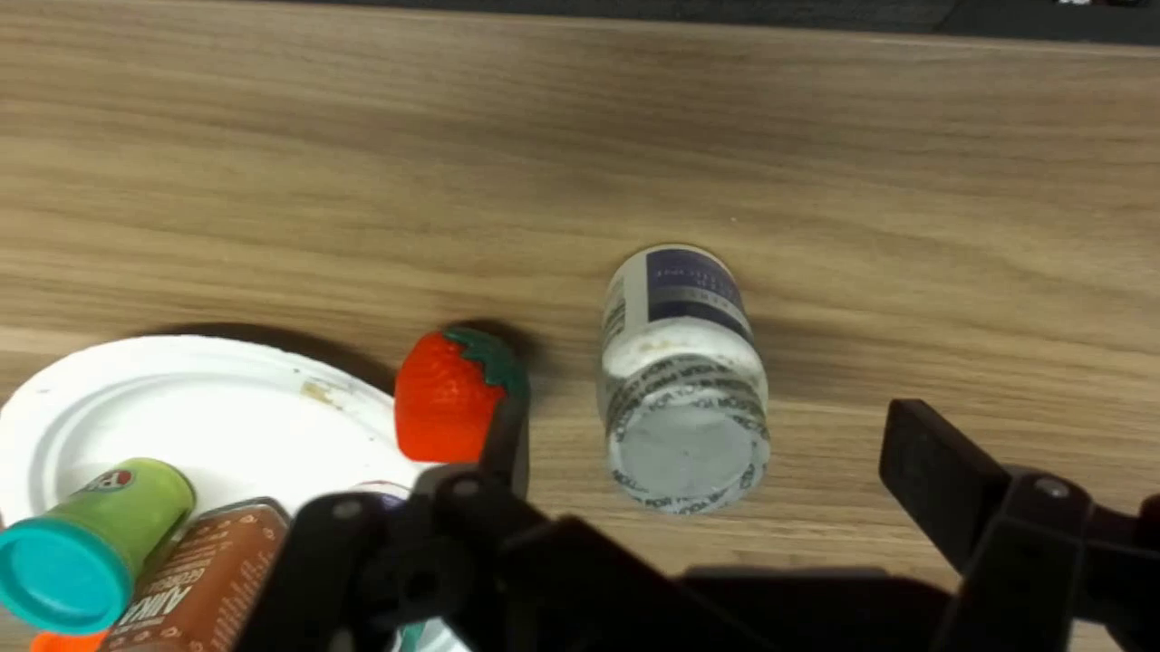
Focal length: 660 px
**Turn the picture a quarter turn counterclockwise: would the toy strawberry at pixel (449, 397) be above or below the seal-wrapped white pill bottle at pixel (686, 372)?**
below

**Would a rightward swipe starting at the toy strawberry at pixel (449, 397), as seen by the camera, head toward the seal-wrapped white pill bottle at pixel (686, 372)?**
yes

